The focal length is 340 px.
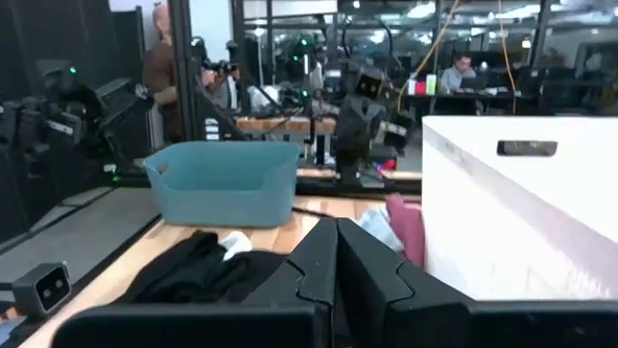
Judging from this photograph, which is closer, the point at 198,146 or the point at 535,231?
the point at 535,231

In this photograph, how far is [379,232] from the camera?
44.6 centimetres

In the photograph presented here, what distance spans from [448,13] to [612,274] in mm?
4393

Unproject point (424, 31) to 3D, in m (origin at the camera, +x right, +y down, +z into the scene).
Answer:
(1.326, -1.628, 3.897)

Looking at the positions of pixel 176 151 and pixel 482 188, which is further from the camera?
pixel 176 151

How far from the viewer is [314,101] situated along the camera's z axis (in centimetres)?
59.4

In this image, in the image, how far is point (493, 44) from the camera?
151.89 inches

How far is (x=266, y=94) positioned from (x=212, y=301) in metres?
1.843

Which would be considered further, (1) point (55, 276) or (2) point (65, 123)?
(2) point (65, 123)

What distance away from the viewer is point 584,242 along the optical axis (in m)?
0.160

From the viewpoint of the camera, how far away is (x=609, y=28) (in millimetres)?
3503

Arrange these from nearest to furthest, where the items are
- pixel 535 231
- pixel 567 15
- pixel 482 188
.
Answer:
pixel 535 231 → pixel 482 188 → pixel 567 15

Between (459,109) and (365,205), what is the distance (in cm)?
380.8

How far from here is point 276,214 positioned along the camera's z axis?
608 mm

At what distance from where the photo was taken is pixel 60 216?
8.867 feet

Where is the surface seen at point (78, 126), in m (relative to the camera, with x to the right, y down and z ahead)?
(-0.481, -0.098, 0.710)

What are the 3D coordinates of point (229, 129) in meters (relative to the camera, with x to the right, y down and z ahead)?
(-0.191, -0.108, 0.819)

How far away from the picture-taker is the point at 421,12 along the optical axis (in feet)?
12.682

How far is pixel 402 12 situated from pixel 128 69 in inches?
115.91

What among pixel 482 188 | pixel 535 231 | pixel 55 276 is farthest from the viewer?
pixel 55 276

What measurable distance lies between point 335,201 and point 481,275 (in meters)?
0.479

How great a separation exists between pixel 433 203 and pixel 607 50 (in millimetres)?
4527

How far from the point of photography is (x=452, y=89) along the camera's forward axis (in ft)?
13.115
